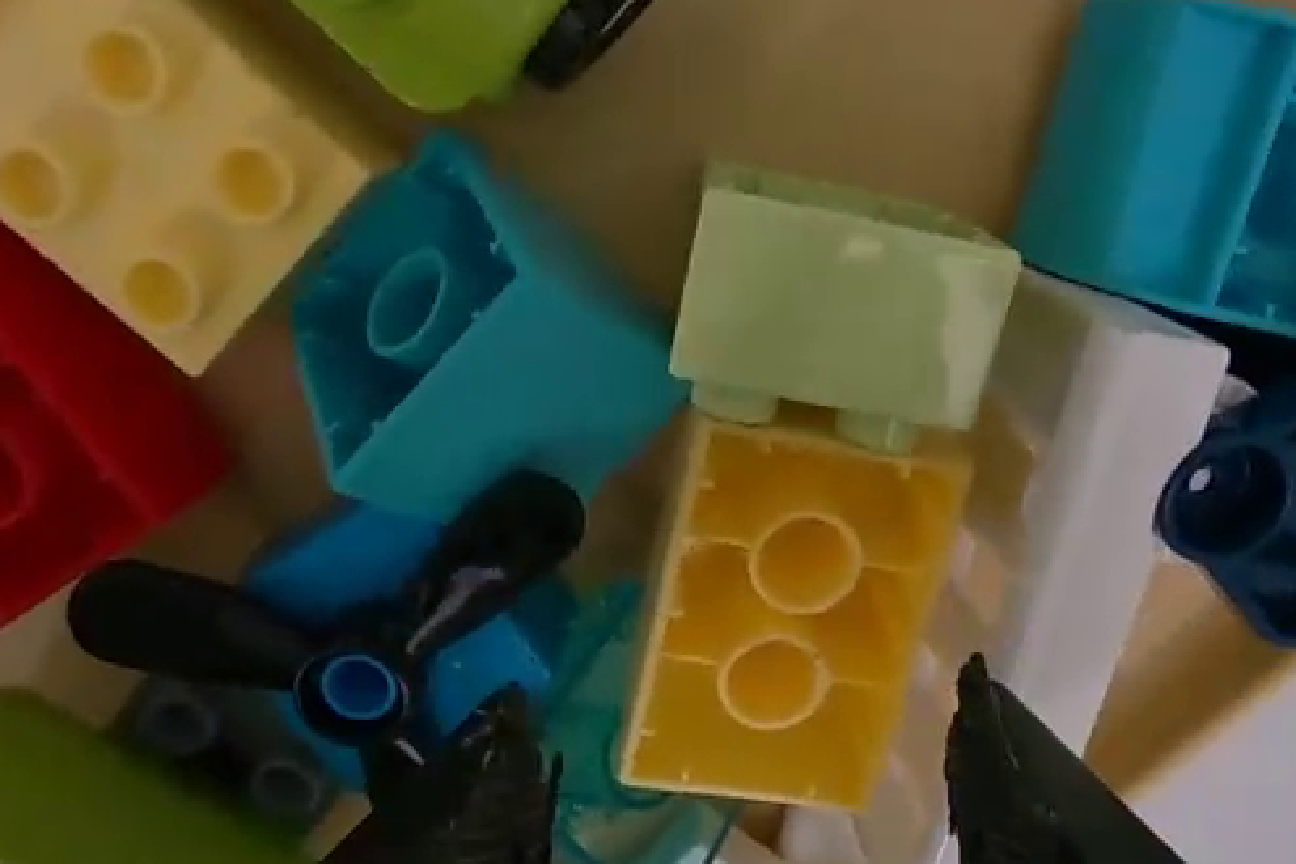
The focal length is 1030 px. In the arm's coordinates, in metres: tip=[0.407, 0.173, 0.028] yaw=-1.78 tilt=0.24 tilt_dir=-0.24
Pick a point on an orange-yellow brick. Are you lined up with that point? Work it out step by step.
Orange-yellow brick: at (773, 695)
Where the gripper would land: (727, 649)
Offset right in the image ≈ 0.006 m
Offset up in the image ≈ -0.007 m
Image right, in the arm's axes = (cos(yaw), sin(yaw)) = (cos(-1.78), sin(-1.78)) = (-0.208, -0.978)
Image up, in the arm's axes = (-sin(yaw), cos(yaw)) = (0.978, -0.208)
Move = offset right × image right + offset up × image up = 0.006 × (-0.208, -0.978) + (-0.007) × (0.978, -0.208) = (-0.008, -0.004) m
Goal = tip + move = (0.407, 0.173) + (-0.008, -0.004) = (0.399, 0.169) m
Length of the move = √((-0.008)² + (-0.004)²) = 0.009 m
Lined up (within 0.02 m)? 0.009 < 0.02, so yes
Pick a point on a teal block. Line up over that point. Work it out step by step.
Teal block: at (467, 325)
Where the gripper would land: (727, 649)
Offset right in the image ≈ -0.027 m
Offset up in the image ≈ 0.036 m
Image right, in the arm's axes = (cos(yaw), sin(yaw)) = (cos(-1.78), sin(-1.78)) = (-0.208, -0.978)
Image up, in the arm's axes = (-sin(yaw), cos(yaw)) = (0.978, -0.208)
Move = offset right × image right + offset up × image up = -0.027 × (-0.208, -0.978) + 0.036 × (0.978, -0.208) = (0.041, 0.019) m
Goal = tip + move = (0.407, 0.173) + (0.041, 0.019) = (0.448, 0.192) m
Length of the move = √(0.041² + 0.019²) = 0.045 m
Lined up to begin with (within 0.02 m)? 0.045 ≥ 0.02, so no
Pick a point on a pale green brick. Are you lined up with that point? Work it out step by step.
Pale green brick: at (846, 299)
Where the gripper would land: (727, 649)
Offset right in the image ≈ 0.011 m
Offset up in the image ≈ 0.039 m
Image right, in the arm's axes = (cos(yaw), sin(yaw)) = (cos(-1.78), sin(-1.78)) = (-0.208, -0.978)
Image up, in the arm's axes = (-sin(yaw), cos(yaw)) = (0.978, -0.208)
Move = offset right × image right + offset up × image up = 0.011 × (-0.208, -0.978) + 0.039 × (0.978, -0.208) = (0.036, -0.019) m
Goal = tip + move = (0.407, 0.173) + (0.036, -0.019) = (0.443, 0.154) m
Length of the move = √(0.036² + (-0.019)²) = 0.041 m
Lined up (within 0.02 m)? 0.041 ≥ 0.02, so no
